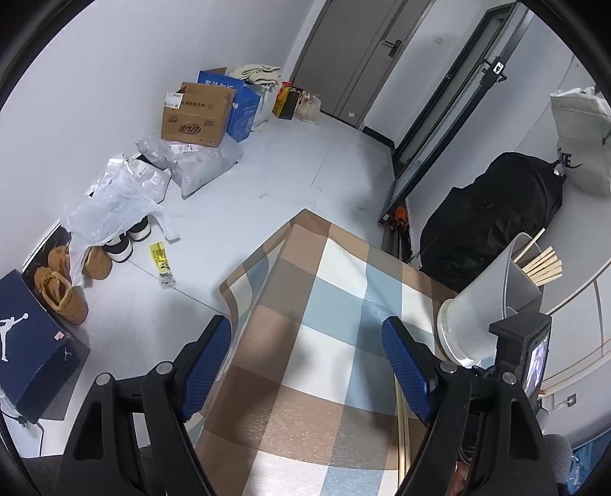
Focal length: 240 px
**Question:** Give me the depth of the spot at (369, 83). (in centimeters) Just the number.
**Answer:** 170.0

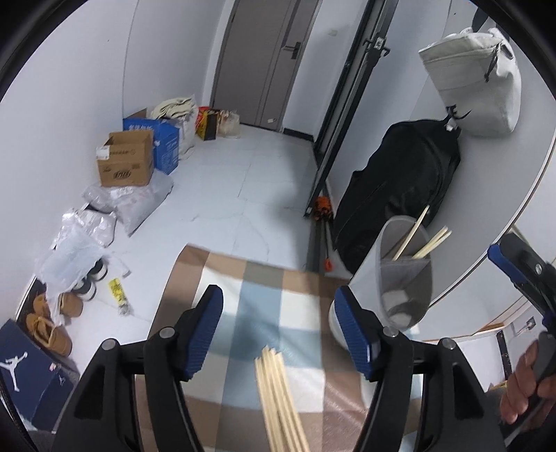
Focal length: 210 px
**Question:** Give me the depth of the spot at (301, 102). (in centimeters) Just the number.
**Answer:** 195.5

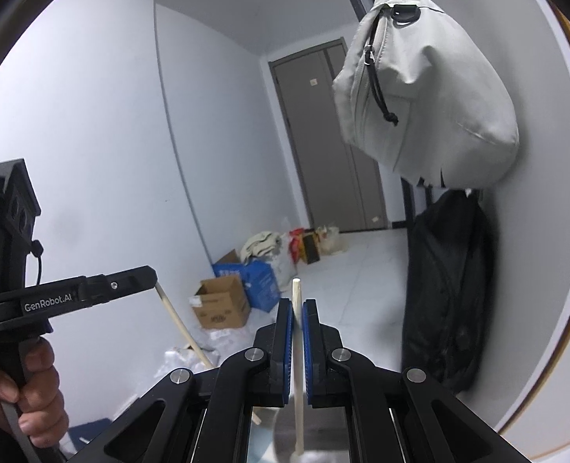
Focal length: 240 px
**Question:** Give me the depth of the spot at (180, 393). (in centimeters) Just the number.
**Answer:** 5.9

